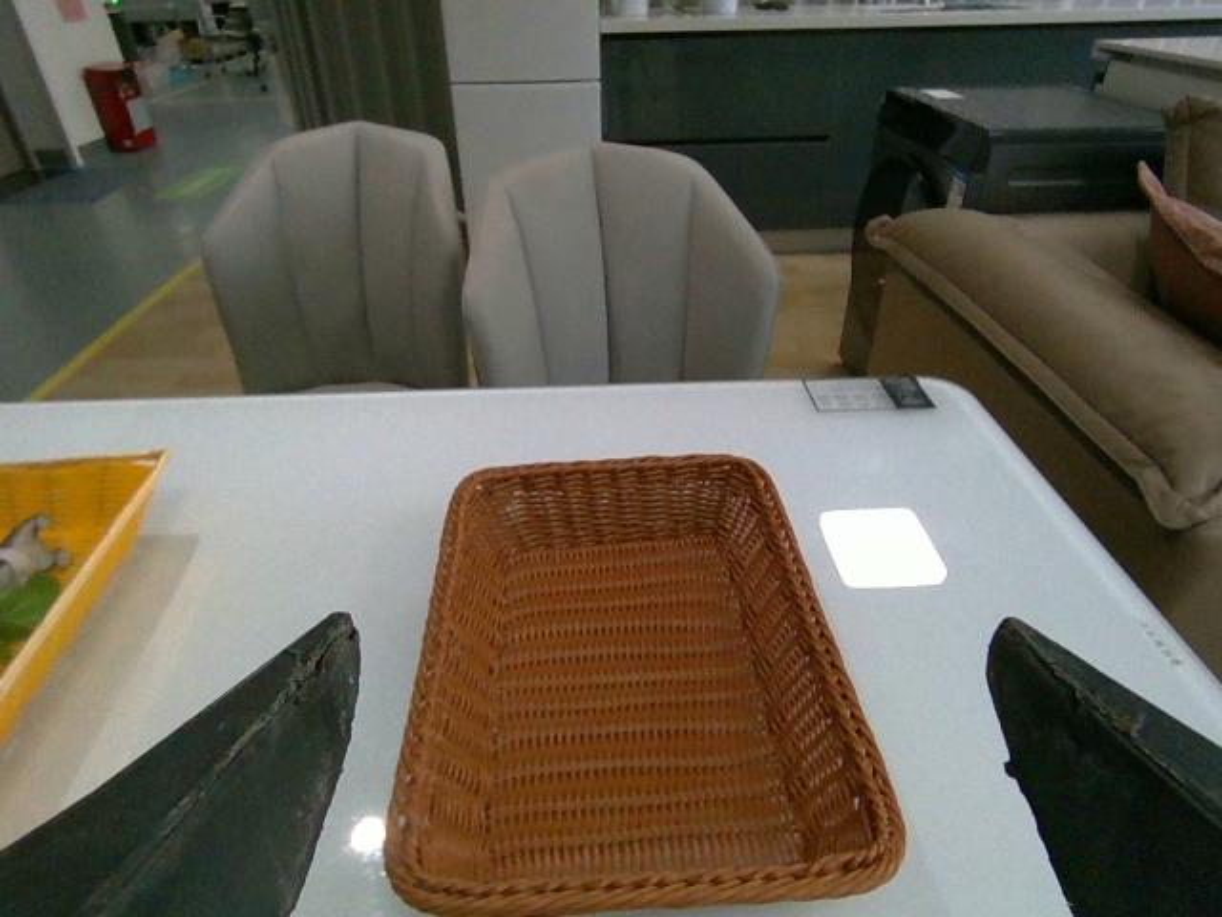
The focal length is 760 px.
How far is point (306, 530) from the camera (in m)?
0.655
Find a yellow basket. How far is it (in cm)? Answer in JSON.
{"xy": [96, 497], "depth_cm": 63.0}
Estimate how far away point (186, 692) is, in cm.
51.3
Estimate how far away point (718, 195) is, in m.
1.069
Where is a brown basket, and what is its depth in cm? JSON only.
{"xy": [638, 734], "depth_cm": 46.2}
